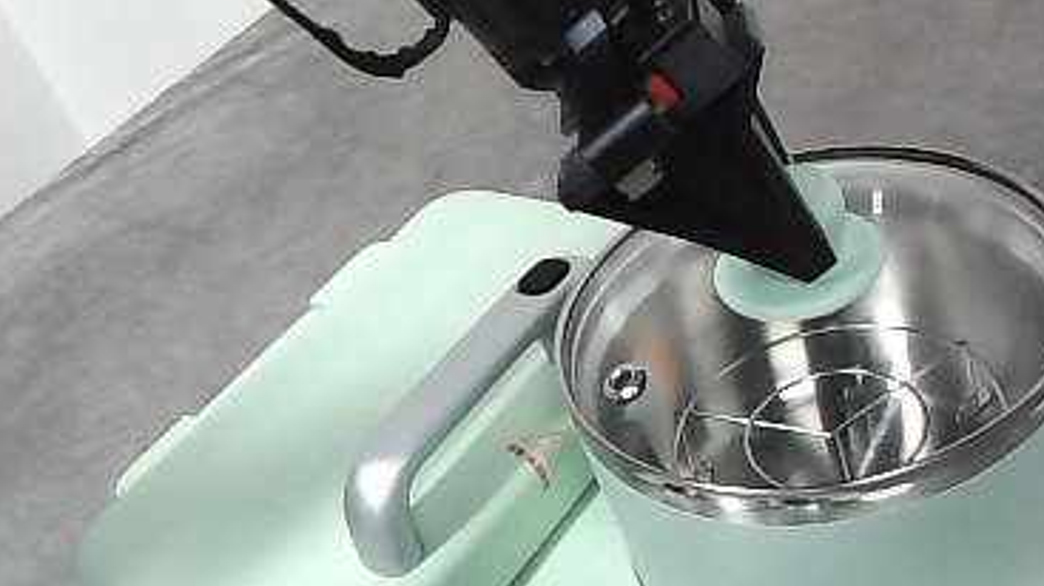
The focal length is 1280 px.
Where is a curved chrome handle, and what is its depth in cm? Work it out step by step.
Position in the image: (379, 493)
Opposite edges: (362, 555), (513, 287)
Span in the image = sqrt((513 - 362)^2 + (555 - 287)^2) = 308 px
Actual span: about 11.1 cm
Depth = focal length * actual span / span in the image = 1280 * 11.1 / 308 = 46.1 cm
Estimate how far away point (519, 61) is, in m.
0.331
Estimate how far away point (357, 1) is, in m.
1.044
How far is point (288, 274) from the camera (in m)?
0.768
